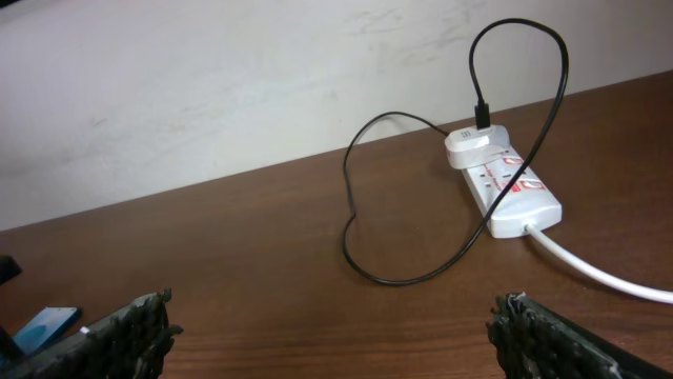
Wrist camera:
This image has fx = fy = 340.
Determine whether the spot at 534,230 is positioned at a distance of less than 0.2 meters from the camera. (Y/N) N
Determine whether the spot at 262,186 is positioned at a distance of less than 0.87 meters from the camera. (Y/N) Y
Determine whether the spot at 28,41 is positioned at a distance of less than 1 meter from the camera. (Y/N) Y
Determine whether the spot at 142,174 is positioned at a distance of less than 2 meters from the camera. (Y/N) Y
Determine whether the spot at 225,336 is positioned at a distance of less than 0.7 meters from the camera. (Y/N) Y
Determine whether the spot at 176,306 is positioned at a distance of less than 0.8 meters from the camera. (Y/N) Y
